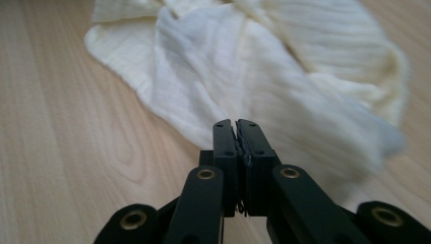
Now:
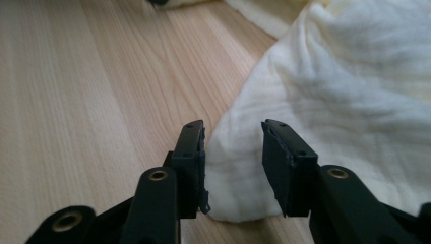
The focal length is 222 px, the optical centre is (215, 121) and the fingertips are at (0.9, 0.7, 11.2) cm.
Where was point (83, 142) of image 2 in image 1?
[16, 176]
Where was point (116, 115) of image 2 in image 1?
[53, 147]
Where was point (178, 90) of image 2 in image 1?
[116, 124]
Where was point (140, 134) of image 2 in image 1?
[76, 168]
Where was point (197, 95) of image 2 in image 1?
[134, 128]
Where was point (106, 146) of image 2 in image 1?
[39, 181]
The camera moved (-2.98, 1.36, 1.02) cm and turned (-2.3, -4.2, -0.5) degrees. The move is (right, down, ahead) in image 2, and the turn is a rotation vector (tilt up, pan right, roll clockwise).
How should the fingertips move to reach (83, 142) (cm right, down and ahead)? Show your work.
Match in image 1: (16, 176)
Lens distortion: small
Corrected for the turn = (16, 176) rotated by (2.3, 4.2, 0.5) degrees = (45, 162)
Shift in x = 45 − 83 = -38 px
Pixels from centre = 45 − 215 = -170 px
Depth = (focal length × move right − pixels from centre × move ahead) / shift = (222 × (-2.98) − (-170) × 1.02) / (-38) = (-661.56 − (-173.4)) / (-38) = -488.16 / (-38) = 12.8 cm
Right of the camera = (x − centre x) × depth / focal length = (83 − 215) × 12.8 / 222 = -7.6 cm
Down from the camera = (y − centre y) × depth / focal length = (142 − 121) × 12.8 / 222 = 1.2 cm
From the fingertips = (right, down, depth) − fingertips = (-7.6, 1.2, 12.8) − (0.9, 0.7, 11.2) = (-8.5, 0.5, 1.6) cm
Between the fingers? no
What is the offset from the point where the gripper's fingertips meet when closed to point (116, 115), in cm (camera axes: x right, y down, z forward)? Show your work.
Match in image 1: (53, 147)
Lens distortion: small
Corrected for the turn = (53, 147) rotated by (2.3, 4.2, 0.5) degrees = (77, 136)
Shift in x = 77 − 116 = -39 px
Pixels from centre = 77 − 215 = -138 px
Depth = (focal length × move right − pixels from centre × move ahead) / shift = (222 × (-2.98) − (-138) × 1.02) / (-39) = (-661.56 − (-140.76)) / (-39) = -520.8 / (-39) = 13.4 cm
Right of the camera = (x − centre x) × depth / focal length = (116 − 215) × 13.4 / 222 = -6.0 cm
Down from the camera = (y − centre y) × depth / focal length = (115 − 121) × 13.4 / 222 = -0.4 cm
From the fingertips = (right, down, depth) − fingertips = (-6.0, -0.4, 13.4) − (0.9, 0.7, 11.2) = (-6.9, -1.1, 2.2) cm
Between the fingers? no
